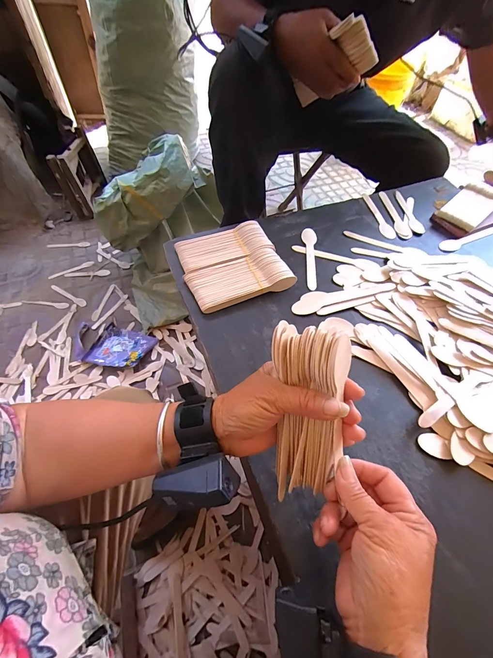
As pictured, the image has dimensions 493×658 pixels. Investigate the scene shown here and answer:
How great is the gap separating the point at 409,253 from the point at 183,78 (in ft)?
4.190

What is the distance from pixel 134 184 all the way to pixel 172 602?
99.2 cm

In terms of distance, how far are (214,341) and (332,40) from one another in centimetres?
54.9

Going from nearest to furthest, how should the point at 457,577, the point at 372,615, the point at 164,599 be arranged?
the point at 372,615, the point at 457,577, the point at 164,599

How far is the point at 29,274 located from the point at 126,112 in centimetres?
85.8

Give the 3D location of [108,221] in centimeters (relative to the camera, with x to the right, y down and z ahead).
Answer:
(-40.4, -31.6, 87.9)

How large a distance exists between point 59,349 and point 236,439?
92.7cm

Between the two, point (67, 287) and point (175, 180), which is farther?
point (67, 287)

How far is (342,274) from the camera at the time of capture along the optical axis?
1.749 ft

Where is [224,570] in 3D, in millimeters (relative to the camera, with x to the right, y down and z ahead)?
(-48, 526, 653)

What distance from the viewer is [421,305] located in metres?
0.489

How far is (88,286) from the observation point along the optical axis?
1.135 m

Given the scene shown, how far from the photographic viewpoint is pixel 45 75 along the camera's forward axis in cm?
161.1

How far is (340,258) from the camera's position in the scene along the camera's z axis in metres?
0.560

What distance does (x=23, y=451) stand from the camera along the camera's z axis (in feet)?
0.920

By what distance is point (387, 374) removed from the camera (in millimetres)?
422

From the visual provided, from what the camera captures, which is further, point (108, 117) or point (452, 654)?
point (108, 117)

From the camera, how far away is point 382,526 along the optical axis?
8.74 inches

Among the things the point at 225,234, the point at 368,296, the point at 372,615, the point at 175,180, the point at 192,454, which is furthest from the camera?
the point at 175,180

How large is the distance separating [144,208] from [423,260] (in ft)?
2.299

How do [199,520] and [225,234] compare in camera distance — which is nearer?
[225,234]

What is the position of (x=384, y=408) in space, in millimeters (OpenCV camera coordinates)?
(181, 104, 394)

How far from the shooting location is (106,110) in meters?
1.468
